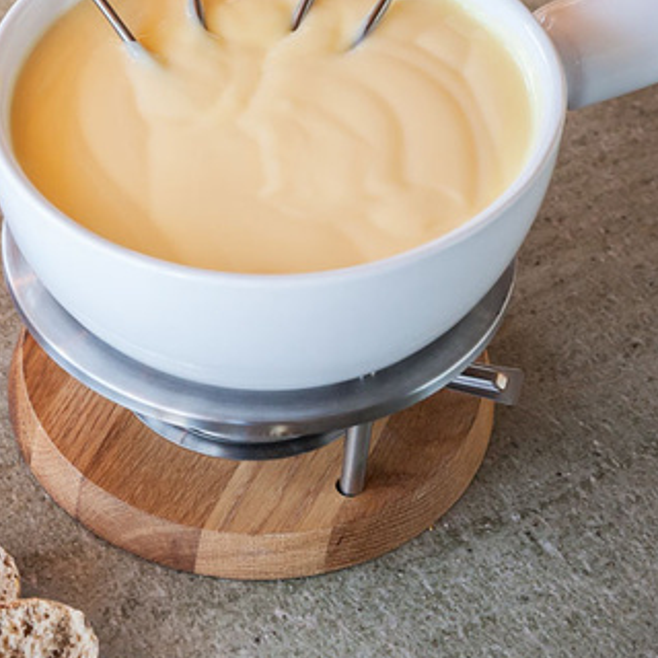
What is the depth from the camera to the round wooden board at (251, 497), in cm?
82.9
